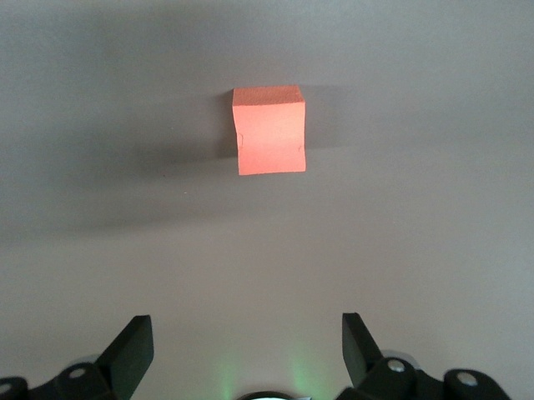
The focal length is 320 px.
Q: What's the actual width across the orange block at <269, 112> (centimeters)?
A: 5.7
